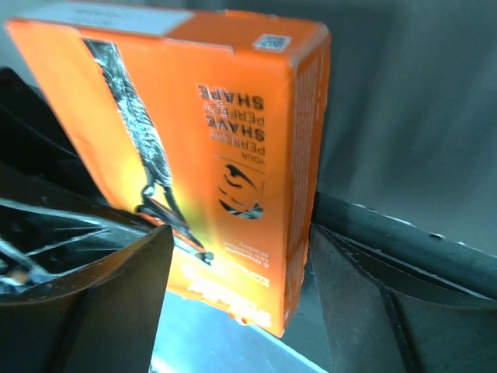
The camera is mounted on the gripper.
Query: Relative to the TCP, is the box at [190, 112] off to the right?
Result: No.
